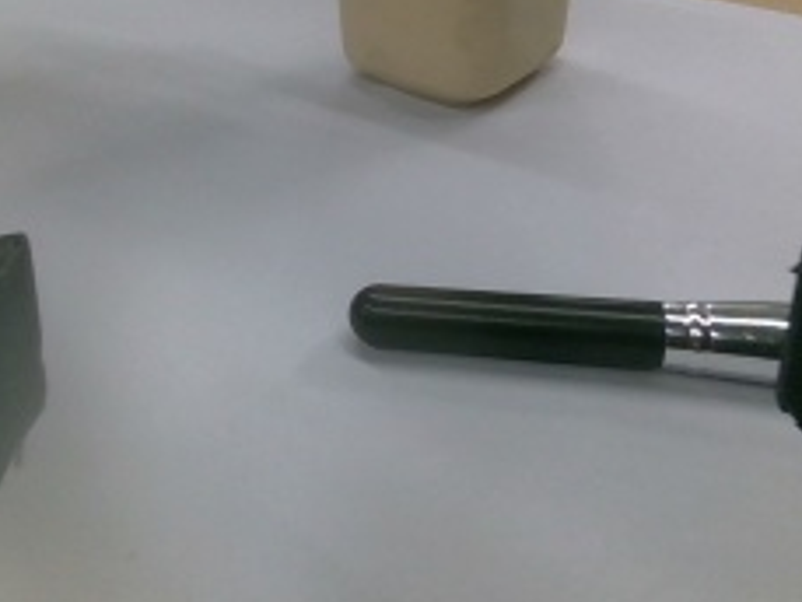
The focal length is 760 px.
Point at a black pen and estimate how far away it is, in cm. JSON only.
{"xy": [495, 323], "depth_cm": 19.4}
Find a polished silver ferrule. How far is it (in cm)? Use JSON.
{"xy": [709, 327], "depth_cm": 18.5}
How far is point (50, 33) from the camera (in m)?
0.42
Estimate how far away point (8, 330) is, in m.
0.08
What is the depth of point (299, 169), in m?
0.29
